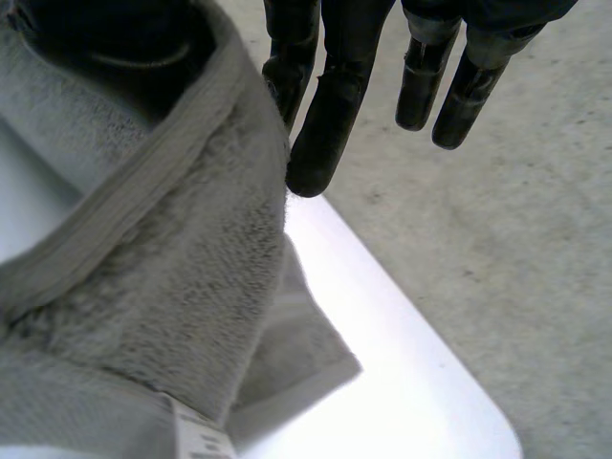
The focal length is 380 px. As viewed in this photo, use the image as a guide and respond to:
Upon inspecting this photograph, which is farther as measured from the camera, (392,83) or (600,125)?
(392,83)

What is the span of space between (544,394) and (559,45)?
521 millimetres

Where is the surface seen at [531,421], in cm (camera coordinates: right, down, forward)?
(35.7, 30.5, 58.3)

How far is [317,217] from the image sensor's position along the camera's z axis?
64.4 cm

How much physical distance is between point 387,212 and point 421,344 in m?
0.229

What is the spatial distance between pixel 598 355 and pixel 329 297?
40.2cm

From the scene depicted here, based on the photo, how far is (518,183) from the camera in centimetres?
57.3

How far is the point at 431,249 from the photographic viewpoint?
25.23 inches

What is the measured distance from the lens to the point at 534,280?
571 millimetres

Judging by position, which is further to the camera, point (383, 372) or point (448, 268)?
point (448, 268)

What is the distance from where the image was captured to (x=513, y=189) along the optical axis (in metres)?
0.577

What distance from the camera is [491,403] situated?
0.599m

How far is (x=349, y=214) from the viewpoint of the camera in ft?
2.320

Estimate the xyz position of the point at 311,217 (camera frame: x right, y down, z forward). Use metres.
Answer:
(0.014, -0.015, 0.626)

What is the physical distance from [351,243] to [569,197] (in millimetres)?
333

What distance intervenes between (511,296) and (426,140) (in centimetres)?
28.6

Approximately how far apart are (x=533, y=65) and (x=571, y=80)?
0.184 ft

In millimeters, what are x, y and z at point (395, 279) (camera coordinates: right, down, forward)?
(165, 95, 670)

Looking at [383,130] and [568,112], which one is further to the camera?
[383,130]

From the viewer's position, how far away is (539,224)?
0.563 meters

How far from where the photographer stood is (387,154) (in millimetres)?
667
